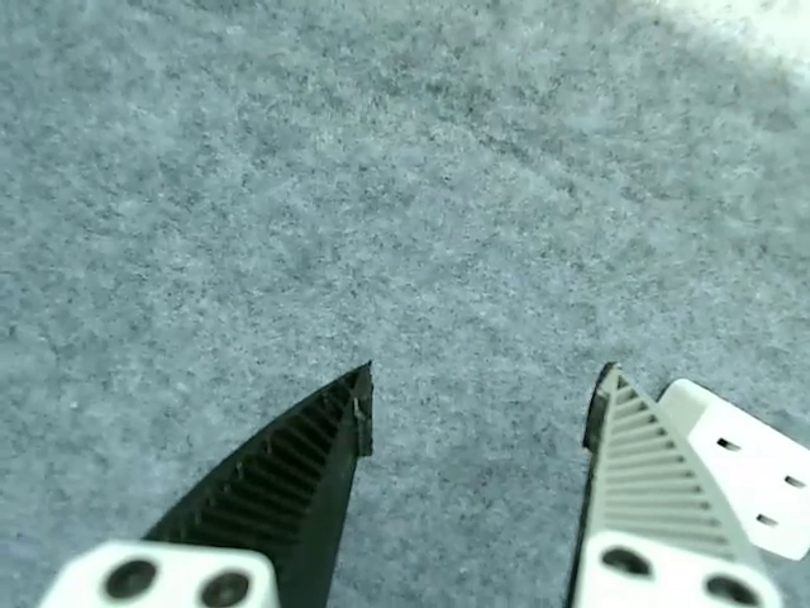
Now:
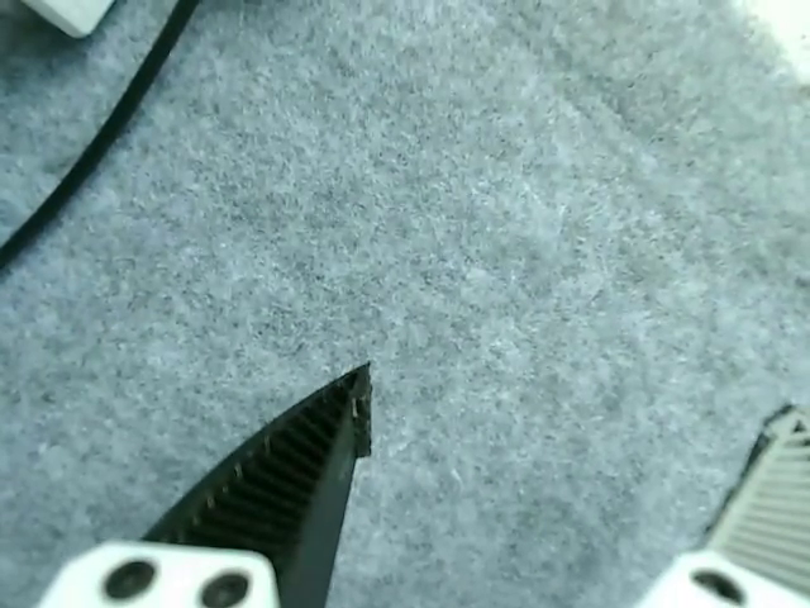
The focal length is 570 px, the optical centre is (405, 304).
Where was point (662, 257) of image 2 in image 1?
[287, 121]
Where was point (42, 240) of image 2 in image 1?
out of view
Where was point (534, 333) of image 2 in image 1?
[203, 238]
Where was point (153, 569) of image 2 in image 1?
on the gripper
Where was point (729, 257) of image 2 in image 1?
[350, 95]
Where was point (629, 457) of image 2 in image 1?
[338, 315]
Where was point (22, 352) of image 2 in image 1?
out of view
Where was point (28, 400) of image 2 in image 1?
out of view
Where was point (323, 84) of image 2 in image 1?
out of view
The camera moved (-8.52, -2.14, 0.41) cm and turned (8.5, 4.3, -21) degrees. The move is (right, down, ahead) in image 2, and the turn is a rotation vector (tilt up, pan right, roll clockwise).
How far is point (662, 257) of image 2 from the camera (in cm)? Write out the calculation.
In image 1: (287, 121)
Lens distortion: small
With the camera's turn undone = (287, 121) rotated by (-8.5, -4.3, 21) degrees = (305, 171)
Shift in x = 305 - 662 = -357 px
Pixels from centre = 305 - 405 = -100 px
Depth = (focal length × move right - pixels from centre × move ahead) / shift = (570 × (-8.52) - (-100) × 0.41) / (-357) = (-4856.4 - (-41)) / (-357) = -4815.4 / (-357) = 13.5 cm
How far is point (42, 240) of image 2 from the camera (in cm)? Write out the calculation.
In image 1: out of view, so can't triangulate
Depth by eye ≈ 13.0 cm
